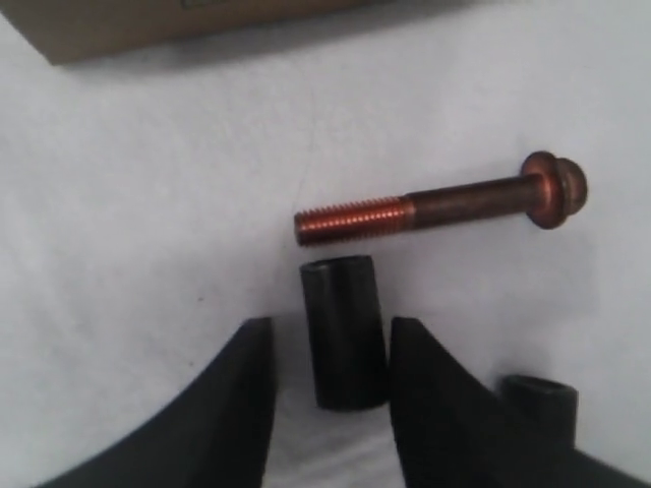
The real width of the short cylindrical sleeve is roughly 0.7 in.
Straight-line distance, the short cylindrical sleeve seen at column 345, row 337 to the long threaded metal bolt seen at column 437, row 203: 1.7 in.
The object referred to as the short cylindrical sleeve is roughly 1.4 in long.
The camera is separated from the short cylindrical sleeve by 4.6 in.
